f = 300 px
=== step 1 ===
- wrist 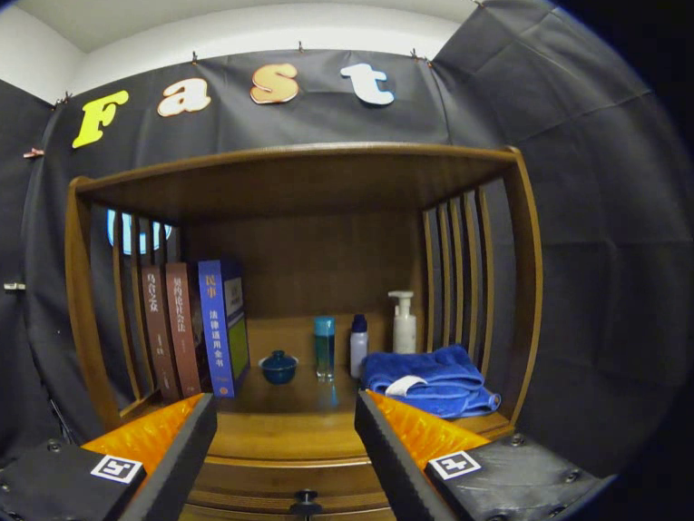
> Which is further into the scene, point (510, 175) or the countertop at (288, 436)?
point (510, 175)
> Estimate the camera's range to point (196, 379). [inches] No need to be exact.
18
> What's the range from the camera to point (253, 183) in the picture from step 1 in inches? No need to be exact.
17
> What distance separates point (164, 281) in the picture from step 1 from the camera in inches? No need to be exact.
18
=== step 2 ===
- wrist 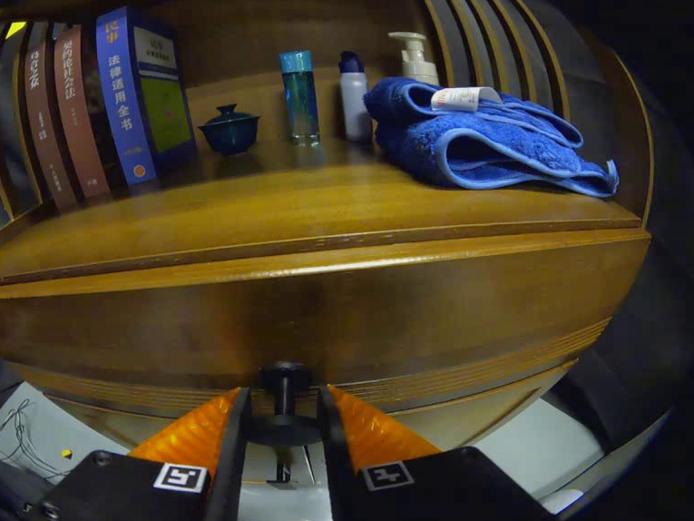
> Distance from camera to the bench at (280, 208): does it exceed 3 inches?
Yes
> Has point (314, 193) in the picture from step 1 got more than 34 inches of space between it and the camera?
No
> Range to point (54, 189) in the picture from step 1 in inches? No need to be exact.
31
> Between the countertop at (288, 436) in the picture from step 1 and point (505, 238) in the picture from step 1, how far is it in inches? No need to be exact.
39
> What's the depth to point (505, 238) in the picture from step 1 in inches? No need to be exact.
39
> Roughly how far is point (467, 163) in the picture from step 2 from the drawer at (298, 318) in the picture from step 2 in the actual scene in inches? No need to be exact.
5
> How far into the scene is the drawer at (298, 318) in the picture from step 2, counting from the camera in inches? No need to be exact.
4
